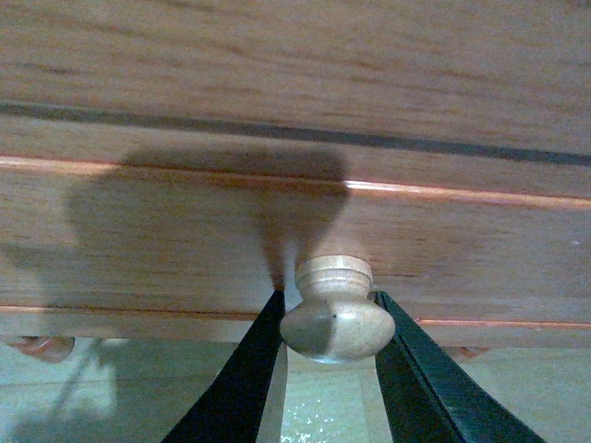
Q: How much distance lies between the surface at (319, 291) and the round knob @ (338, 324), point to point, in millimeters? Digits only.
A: 9
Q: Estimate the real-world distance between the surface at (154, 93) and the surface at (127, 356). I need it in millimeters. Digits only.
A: 392
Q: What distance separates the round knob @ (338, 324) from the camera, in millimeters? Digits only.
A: 70
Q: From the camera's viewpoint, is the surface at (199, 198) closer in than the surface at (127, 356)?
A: yes
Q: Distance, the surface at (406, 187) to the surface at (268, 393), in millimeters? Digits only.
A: 42
